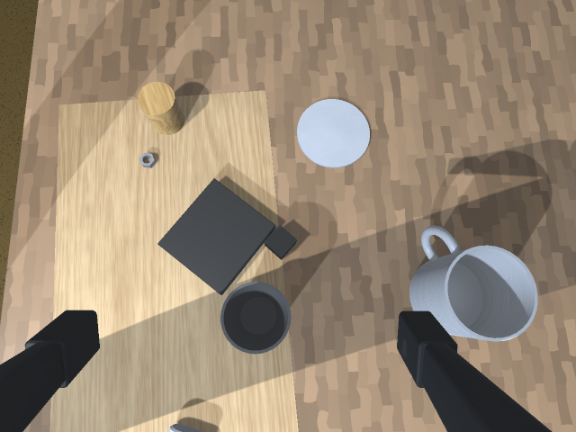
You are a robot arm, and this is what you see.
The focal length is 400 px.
* **sensor-to-cylinder at pixel x=161, y=108 distance:** 46.2 cm
* **3D dist the mug at pixel x=474, y=290 to the coaster at pixel x=333, y=133:** 25.7 cm
* **estimated depth of the mug at pixel x=474, y=290:** 47.9 cm
* **estimated depth of the nut at pixel x=145, y=157:** 50.2 cm
* **estimated depth of the block at pixel x=280, y=242:** 46.0 cm
* **depth of the cup at pixel x=256, y=318:** 46.3 cm
* **depth of the surface at x=76, y=120:** 51.3 cm
